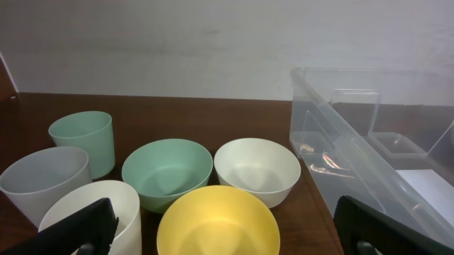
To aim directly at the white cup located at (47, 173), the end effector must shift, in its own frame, down.
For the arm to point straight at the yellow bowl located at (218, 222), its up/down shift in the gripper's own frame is 15.7 centimeters down.
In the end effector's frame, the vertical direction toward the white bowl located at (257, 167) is down.
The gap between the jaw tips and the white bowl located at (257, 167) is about 28.9 centimeters.
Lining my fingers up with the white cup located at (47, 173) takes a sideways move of 21.5 centimeters left.
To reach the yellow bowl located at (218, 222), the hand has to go left.
